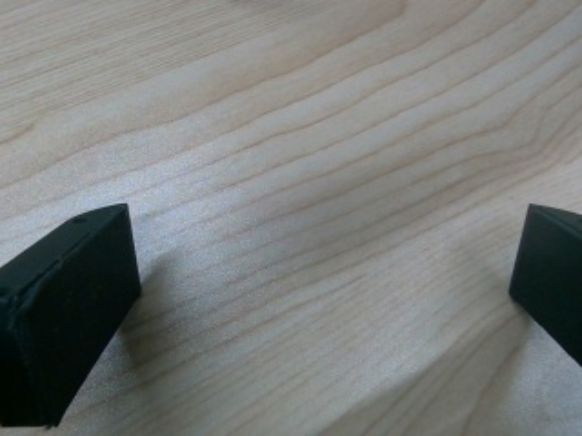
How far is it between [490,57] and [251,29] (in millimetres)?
91

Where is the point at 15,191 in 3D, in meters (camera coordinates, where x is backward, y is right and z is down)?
(-0.122, -0.086, -0.008)

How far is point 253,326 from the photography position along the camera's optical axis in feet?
0.346

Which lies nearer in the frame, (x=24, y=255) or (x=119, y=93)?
(x=24, y=255)

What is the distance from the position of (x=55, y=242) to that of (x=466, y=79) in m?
0.140

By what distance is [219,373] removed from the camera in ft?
0.330

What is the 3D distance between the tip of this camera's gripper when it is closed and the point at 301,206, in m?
0.013

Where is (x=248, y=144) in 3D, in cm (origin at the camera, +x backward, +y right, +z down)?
(-13.0, -1.4, -2.4)

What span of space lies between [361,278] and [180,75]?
96mm

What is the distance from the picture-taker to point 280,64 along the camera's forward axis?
145 mm

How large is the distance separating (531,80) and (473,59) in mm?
22

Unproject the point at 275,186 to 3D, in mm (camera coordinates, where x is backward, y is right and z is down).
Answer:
(-123, -5, -10)

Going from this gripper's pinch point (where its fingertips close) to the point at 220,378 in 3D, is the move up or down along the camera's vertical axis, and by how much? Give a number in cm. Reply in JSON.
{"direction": "down", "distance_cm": 3.9}

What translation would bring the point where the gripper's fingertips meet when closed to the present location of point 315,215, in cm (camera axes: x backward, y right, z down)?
(-0.8, -0.3, -0.3)

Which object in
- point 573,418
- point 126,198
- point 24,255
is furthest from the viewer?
point 126,198

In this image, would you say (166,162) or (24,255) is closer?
(24,255)

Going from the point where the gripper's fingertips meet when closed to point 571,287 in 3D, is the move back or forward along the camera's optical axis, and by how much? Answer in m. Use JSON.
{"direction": "back", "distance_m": 0.037}

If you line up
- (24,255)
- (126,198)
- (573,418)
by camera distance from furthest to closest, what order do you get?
1. (126,198)
2. (573,418)
3. (24,255)

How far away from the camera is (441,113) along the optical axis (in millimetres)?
136

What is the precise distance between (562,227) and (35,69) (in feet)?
0.560

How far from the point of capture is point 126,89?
0.140 m

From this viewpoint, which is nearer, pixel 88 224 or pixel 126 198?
pixel 88 224

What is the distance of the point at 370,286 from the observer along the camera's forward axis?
11.0cm

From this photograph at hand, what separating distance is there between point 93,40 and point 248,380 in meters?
0.136

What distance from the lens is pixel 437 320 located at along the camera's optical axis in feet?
0.349

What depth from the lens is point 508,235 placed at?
11.7 cm

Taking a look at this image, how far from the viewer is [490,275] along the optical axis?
0.367ft
